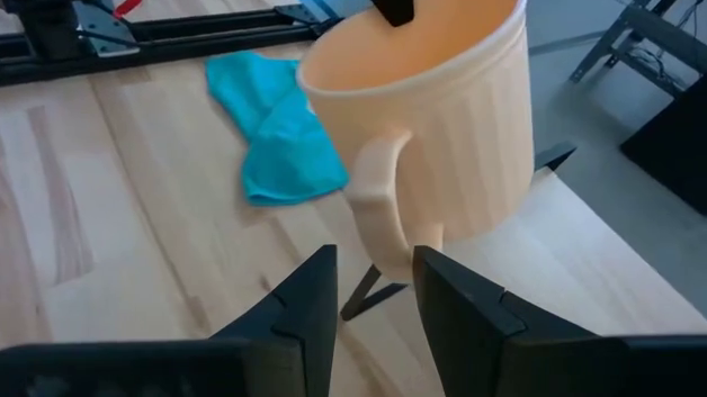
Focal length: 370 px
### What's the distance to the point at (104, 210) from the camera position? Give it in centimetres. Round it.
37 cm

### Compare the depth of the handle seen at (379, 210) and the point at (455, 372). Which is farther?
The handle seen at (379, 210)

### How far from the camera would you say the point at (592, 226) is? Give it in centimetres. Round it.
32 cm

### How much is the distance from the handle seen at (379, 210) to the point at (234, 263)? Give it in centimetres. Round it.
30 cm

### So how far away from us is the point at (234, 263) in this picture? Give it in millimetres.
373 mm

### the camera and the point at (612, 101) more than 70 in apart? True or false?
True

